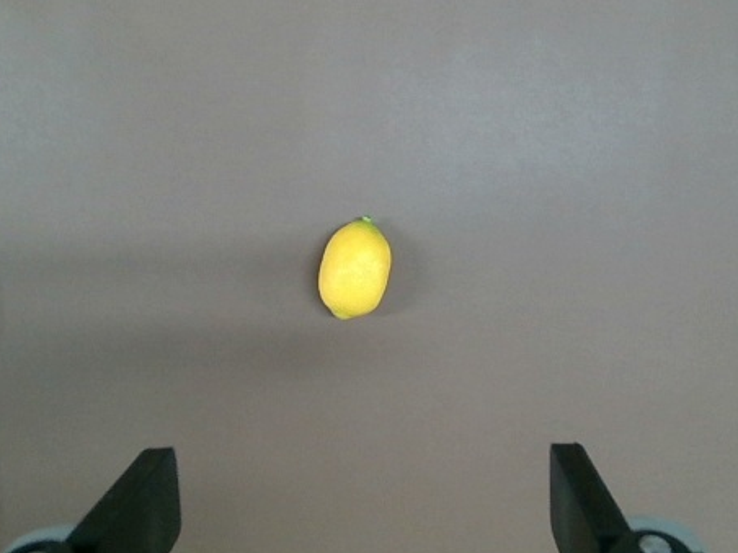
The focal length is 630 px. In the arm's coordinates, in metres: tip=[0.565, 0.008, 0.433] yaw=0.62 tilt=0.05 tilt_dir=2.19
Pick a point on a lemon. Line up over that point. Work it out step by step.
Lemon: at (358, 258)
Spot straight below the gripper: (390, 265)
Offset right in the picture ~ -0.026 m
Offset up in the picture ~ 0.008 m
Picture right, in the arm's axes = (cos(yaw), sin(yaw)) = (cos(0.62), sin(0.62)) = (0.814, 0.581)
Picture up, in the arm's axes = (-sin(yaw), cos(yaw)) = (-0.581, 0.814)
Move = offset right * picture right + offset up * picture up = -0.026 * (0.814, 0.581) + 0.008 * (-0.581, 0.814) = (-0.026, -0.009) m
Target = tip + move = (0.565, 0.008) + (-0.026, -0.009) = (0.539, -0.001) m
Distance to move = sqrt((-0.026)**2 + (-0.009)**2) = 0.028 m
Already lined up (within 0.02 m)? 0.028 >= 0.02, so no
